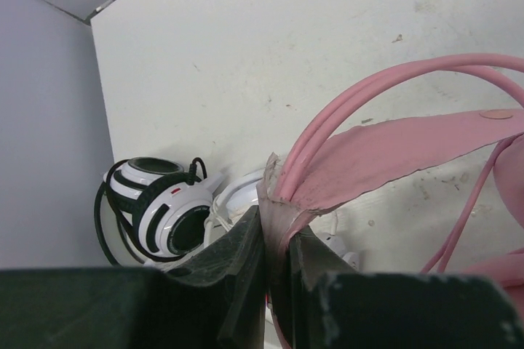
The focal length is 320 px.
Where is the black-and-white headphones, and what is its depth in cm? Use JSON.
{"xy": [158, 195], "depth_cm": 33.8}
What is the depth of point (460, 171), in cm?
30.2
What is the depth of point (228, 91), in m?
0.421
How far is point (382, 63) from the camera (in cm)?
33.9
